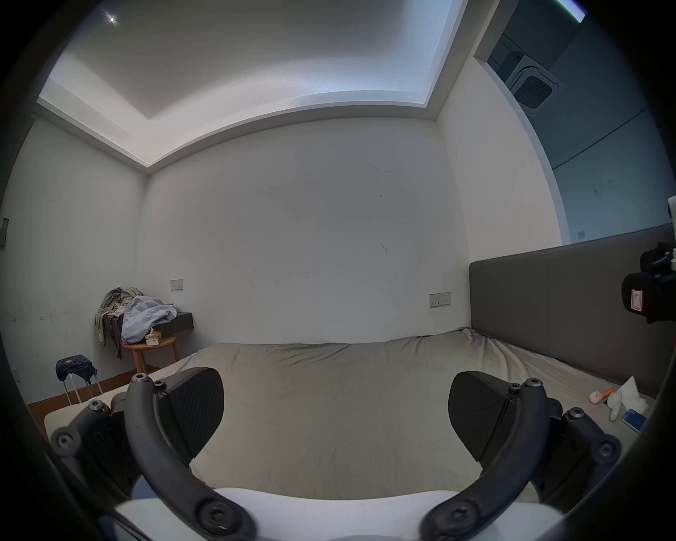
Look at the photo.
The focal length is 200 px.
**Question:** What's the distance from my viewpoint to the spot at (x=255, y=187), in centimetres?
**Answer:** 144.1 cm

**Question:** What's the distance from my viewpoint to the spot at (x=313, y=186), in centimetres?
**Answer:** 141.7 cm

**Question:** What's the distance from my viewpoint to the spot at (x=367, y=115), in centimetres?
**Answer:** 141.8 cm

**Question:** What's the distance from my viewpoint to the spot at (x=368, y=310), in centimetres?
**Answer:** 135.1 cm

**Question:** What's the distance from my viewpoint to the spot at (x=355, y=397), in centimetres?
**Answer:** 65.5 cm

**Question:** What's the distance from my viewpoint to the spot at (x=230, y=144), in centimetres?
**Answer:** 148.6 cm

